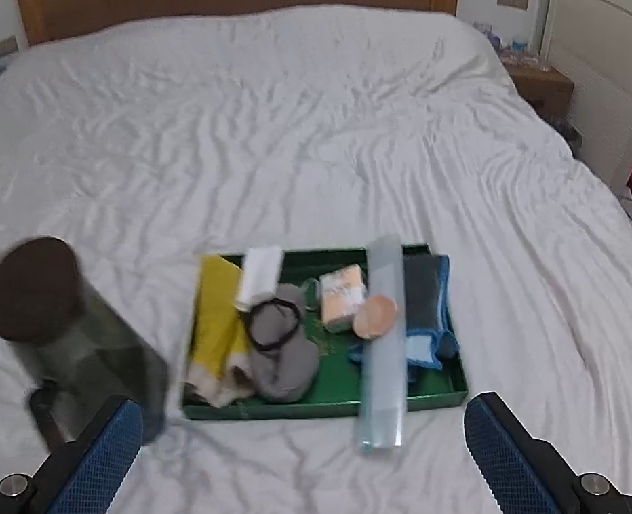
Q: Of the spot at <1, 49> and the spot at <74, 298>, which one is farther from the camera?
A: the spot at <1, 49>
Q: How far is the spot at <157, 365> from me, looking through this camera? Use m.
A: 0.46 metres
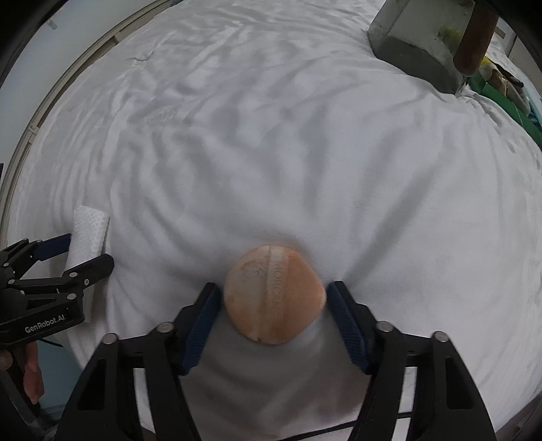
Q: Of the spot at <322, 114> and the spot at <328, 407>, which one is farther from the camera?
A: the spot at <322, 114>
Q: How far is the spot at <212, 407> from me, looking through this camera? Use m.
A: 0.10 metres
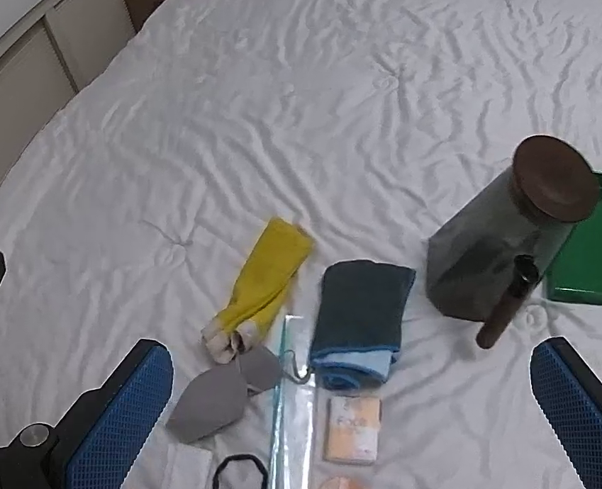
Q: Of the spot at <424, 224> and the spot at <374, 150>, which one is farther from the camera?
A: the spot at <374, 150>
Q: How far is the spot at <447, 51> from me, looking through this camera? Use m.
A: 0.86 metres
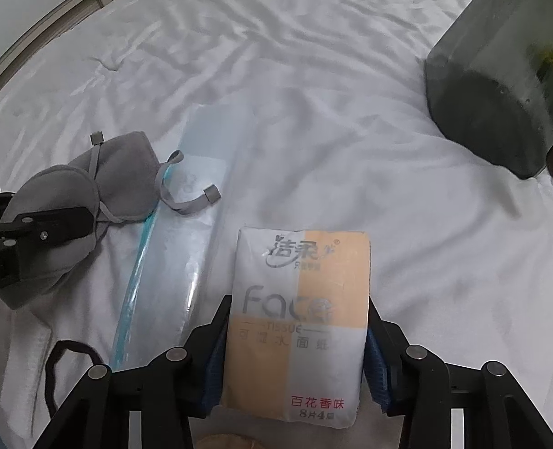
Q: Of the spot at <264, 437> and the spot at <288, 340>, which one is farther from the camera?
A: the spot at <264, 437>
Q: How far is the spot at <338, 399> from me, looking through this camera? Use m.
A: 0.08 metres
